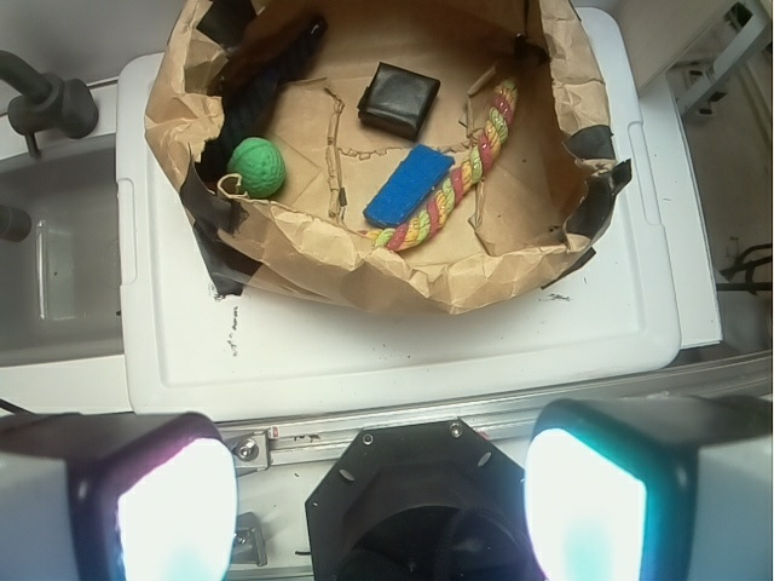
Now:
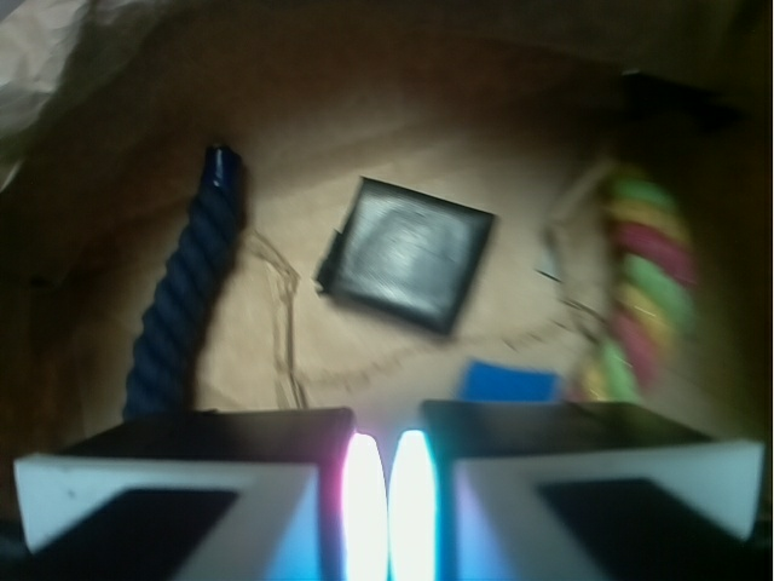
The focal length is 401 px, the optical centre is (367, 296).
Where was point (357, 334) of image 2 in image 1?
[368, 135]
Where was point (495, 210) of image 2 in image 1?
[443, 90]
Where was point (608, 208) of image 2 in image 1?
[492, 92]
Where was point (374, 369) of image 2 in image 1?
[373, 152]
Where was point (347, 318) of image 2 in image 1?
[365, 127]
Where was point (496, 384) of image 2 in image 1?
[427, 155]
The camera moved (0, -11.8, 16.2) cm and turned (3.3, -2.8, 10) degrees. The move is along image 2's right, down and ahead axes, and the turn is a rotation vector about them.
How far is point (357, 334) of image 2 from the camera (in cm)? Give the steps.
Match in image 1: (368, 135)
Lens distortion: small
Corrected for the turn = (368, 135) rotated by (-3.3, 2.8, -10) degrees = (362, 162)
Parallax in y = 162 - 334 = -172 px
Pixels from centre = 162 - 296 = -134 px
Depth = (focal length · move down - pixels from centre · move ahead) / parallax = (401 · (-11.8) - (-134) · 16.2) / (-172) = (-4731.8 - (-2170.8)) / (-172) = -2561 / (-172) = 14.9 cm
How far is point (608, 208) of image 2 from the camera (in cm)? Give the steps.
Match in image 1: (492, 92)
Lens distortion: too large to triangulate
Depth by eye ≈ 13.0 cm
